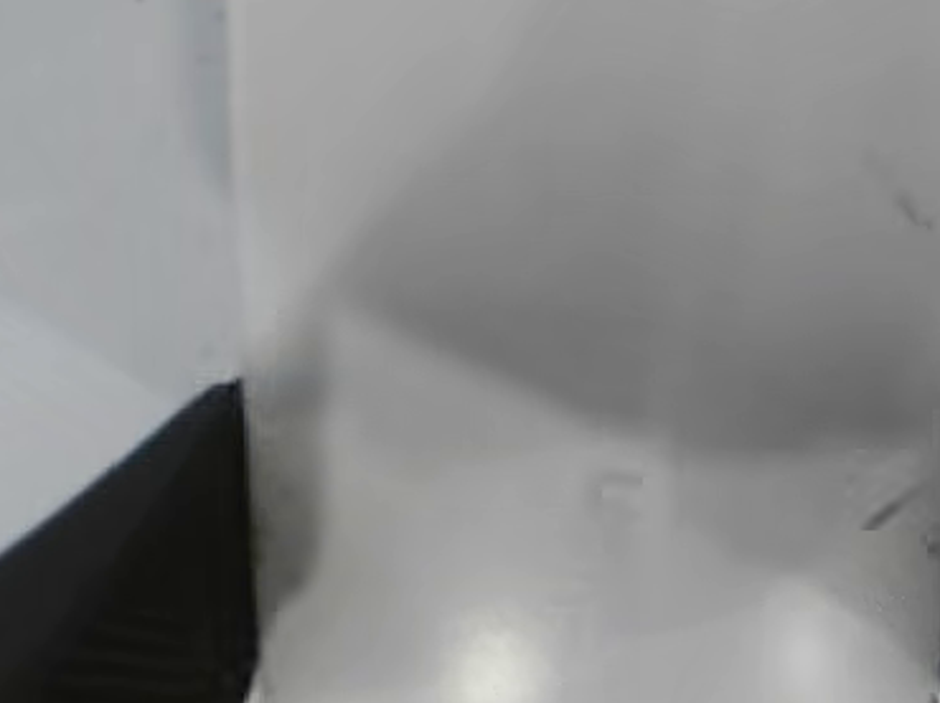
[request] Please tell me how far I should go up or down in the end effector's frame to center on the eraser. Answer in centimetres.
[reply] Move 2.2 centimeters up.
